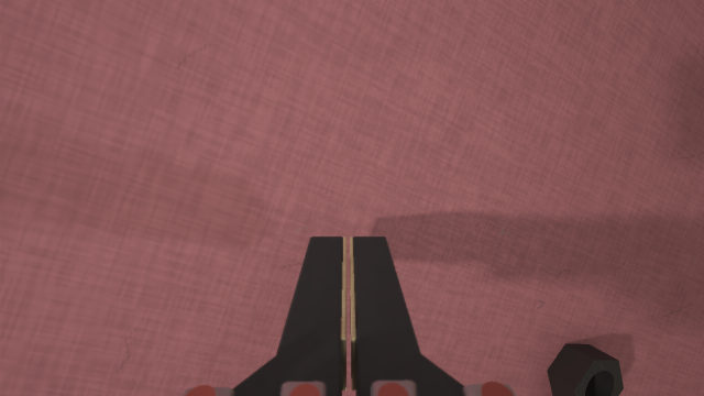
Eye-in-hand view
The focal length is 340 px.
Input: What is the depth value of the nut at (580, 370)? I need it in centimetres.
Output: 14.3 cm.
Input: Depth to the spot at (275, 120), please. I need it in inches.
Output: 4.1 in.
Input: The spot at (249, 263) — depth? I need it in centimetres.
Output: 10.8 cm.
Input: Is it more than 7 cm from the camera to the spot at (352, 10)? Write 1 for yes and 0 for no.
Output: 1
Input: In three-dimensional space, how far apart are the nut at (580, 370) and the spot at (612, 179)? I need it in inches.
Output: 3.3 in.
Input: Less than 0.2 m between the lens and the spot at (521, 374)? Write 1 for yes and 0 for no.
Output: 1
